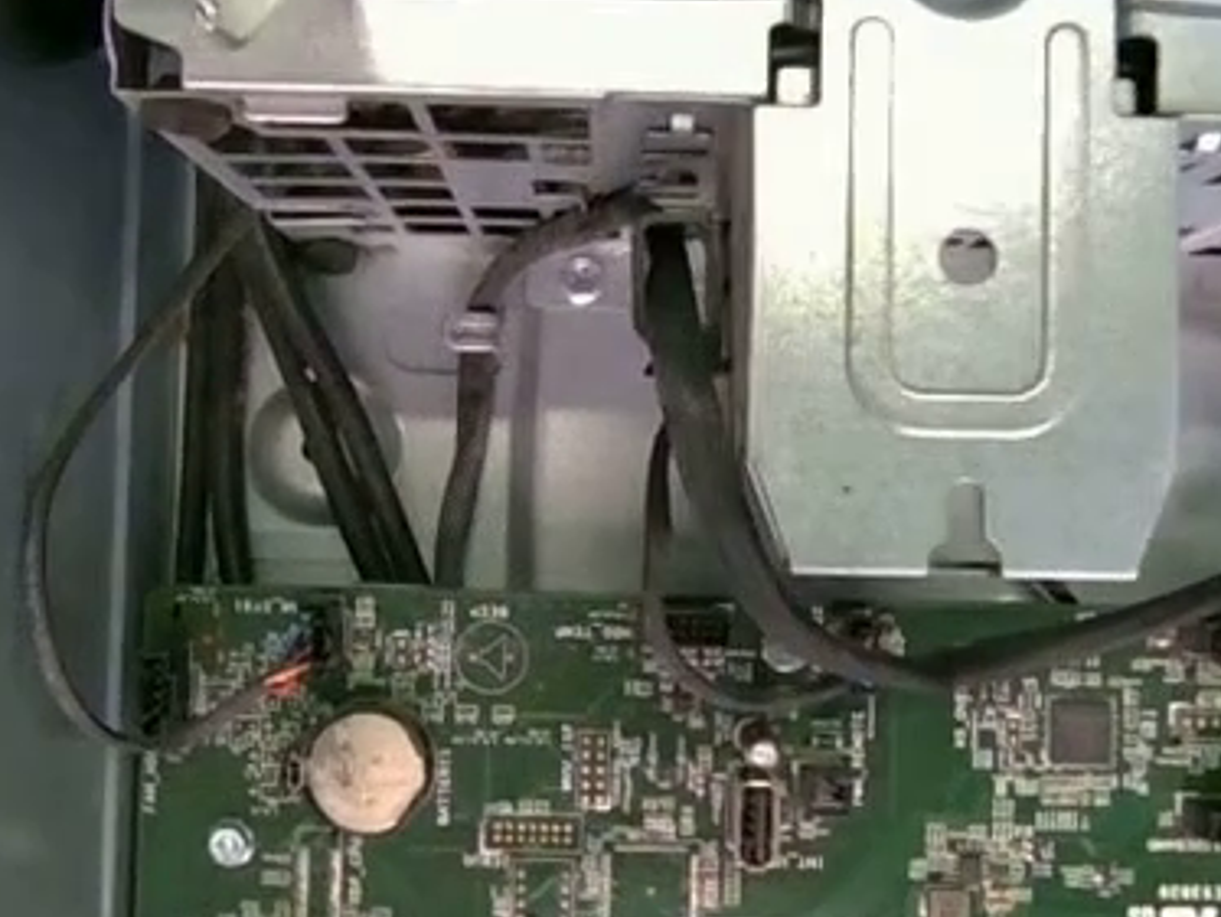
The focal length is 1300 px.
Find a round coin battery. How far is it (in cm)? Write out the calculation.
Location: (367, 768)
Endpoints: (322, 815), (412, 725)
Size in the image = √((412 - 322)² + (815 - 725)²) = 127 px
Actual size ≈ 2.1 cm
Distance from the camera = focal length · actual size / size in the image = 1300 · 2.1 / 127 = 21.5 cm
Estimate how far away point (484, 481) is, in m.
0.239
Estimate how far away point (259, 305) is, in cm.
23.2
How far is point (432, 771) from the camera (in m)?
0.222
